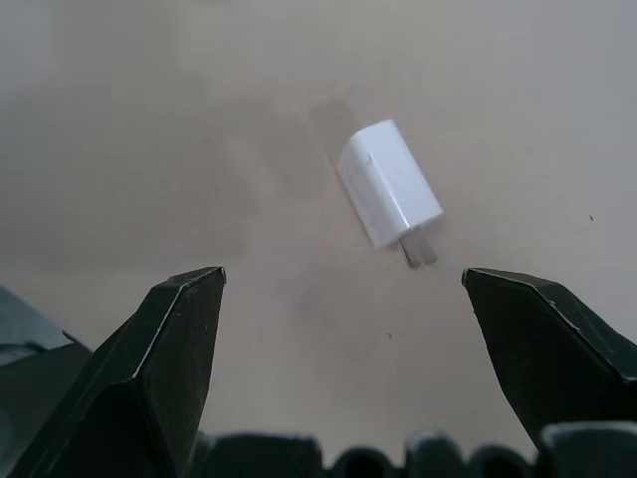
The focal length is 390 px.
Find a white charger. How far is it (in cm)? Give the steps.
Location: (392, 196)
Edge pixels: (360, 130), (426, 263)
Size in the image = sqrt((426 - 360)**2 + (263 - 130)**2) = 148 px
Real size ~ 6.3 cm
Depth = focal length * real size / size in the image = 390 * 6.3 / 148 = 16.6 cm
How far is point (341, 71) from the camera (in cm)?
21.0
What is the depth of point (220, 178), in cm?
18.5
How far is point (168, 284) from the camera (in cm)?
7.8
